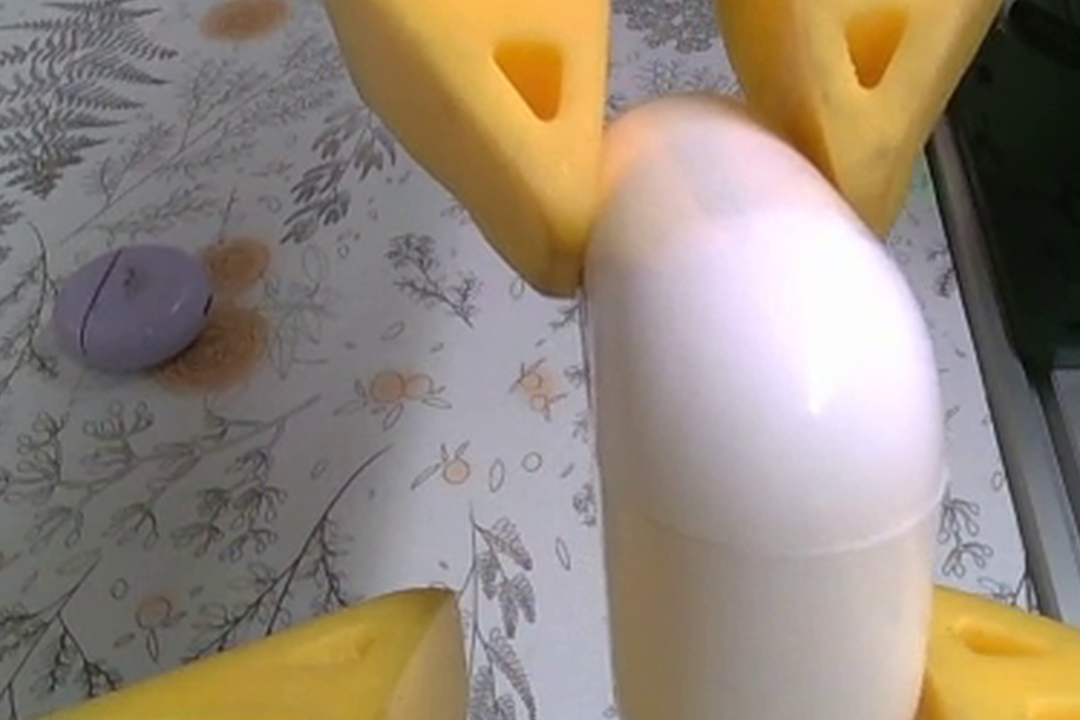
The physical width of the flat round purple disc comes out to 5.1 cm.
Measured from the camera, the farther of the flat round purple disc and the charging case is the flat round purple disc.
